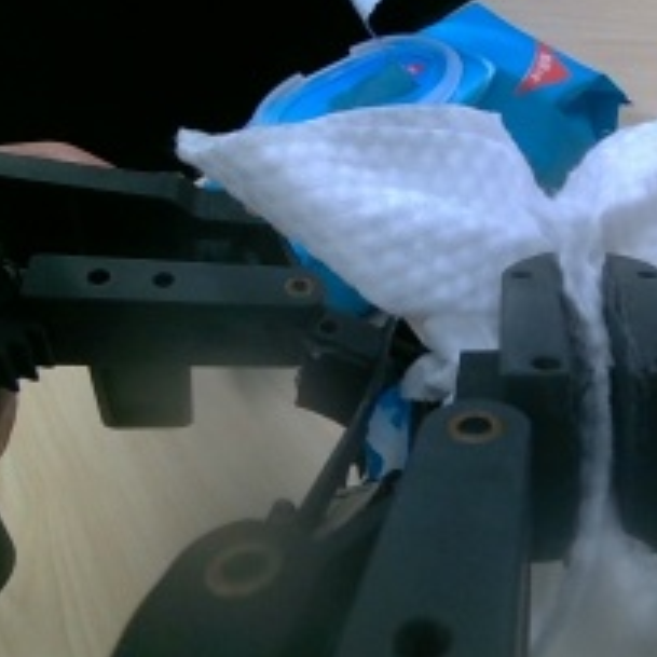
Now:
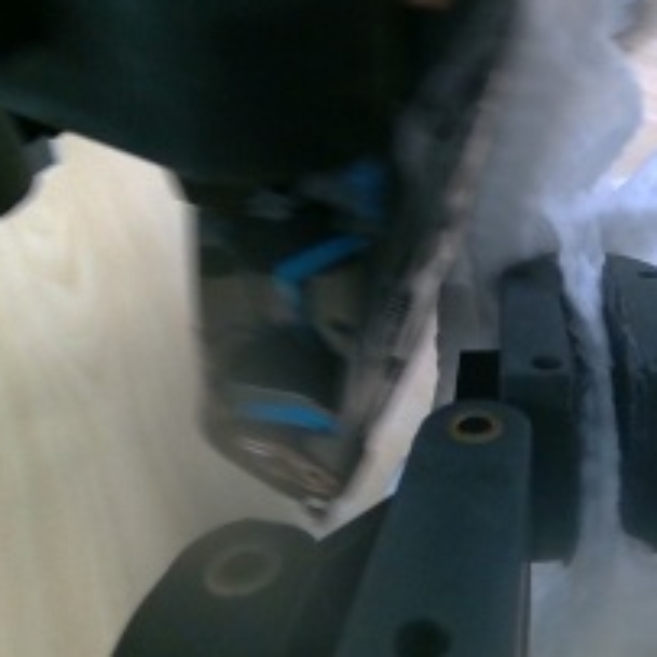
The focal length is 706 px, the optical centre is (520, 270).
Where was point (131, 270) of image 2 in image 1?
[56, 485]
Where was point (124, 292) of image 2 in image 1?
[50, 510]
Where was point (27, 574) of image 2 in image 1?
out of view
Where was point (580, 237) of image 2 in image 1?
moved
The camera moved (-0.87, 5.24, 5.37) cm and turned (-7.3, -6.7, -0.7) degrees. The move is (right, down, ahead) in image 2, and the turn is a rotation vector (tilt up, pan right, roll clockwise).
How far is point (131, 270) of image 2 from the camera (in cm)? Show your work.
In image 1: (56, 485)
Lens distortion: small
Corrected for the turn = (56, 485) rotated by (7.3, 6.7, 0.7) degrees = (175, 375)
Parallax in y = 375 - 270 = 105 px
Pixels from centre = 375 - 270 = 105 px
Depth = (focal length * move down - pixels from centre * move ahead) / parallax = (706 * 5.24 - 105 * 5.37) / 105 = (3699.44 - 563.85) / 105 = 3135.59 / 105 = 29.9 cm
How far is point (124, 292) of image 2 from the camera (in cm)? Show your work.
In image 1: (50, 510)
Lens distortion: small
Corrected for the turn = (50, 510) rotated by (7.3, 6.7, 0.7) degrees = (172, 397)
Parallax in y = 397 - 292 = 105 px
Pixels from centre = 397 - 270 = 127 px
Depth = (focal length * move down - pixels from centre * move ahead) / parallax = (706 * 5.24 - 127 * 5.37) / 105 = (3699.44 - 681.99) / 105 = 3017.45 / 105 = 28.7 cm
